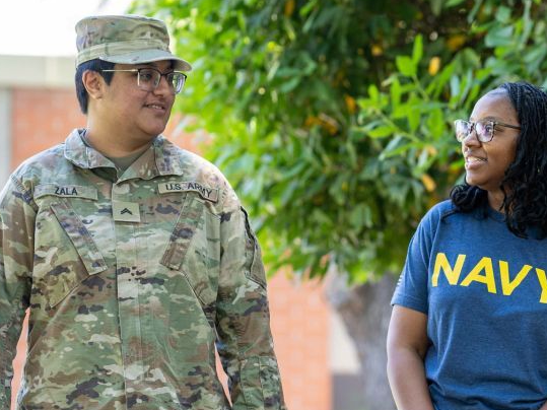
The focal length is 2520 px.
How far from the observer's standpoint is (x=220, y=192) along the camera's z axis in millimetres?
6898

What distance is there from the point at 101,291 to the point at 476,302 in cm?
97

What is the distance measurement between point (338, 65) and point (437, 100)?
1.05 meters

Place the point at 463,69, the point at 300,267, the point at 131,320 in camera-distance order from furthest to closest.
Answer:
1. the point at 300,267
2. the point at 463,69
3. the point at 131,320

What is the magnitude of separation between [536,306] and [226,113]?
6532 mm

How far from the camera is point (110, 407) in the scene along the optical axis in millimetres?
6350

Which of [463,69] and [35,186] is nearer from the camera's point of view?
[35,186]

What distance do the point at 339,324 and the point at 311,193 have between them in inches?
1524

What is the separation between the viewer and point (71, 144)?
680cm

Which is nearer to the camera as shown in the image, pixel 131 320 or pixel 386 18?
pixel 131 320

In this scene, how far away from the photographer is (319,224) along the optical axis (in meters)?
12.6

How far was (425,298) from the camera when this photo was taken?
6.78 m

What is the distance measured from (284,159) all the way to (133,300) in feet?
19.6

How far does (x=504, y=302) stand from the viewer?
255 inches

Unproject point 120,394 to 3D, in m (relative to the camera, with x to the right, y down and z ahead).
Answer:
(-0.39, 0.48, 6.38)

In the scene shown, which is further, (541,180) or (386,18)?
(386,18)

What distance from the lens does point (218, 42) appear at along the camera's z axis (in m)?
12.1

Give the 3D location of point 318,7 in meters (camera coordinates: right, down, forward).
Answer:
(0.20, -0.89, 11.32)

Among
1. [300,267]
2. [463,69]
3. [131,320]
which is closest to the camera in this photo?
[131,320]

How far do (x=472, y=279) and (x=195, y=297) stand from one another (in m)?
0.73

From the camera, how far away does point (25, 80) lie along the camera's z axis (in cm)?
2799

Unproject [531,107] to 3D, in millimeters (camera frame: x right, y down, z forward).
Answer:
(692, -263, 6749)

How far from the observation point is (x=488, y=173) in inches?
264
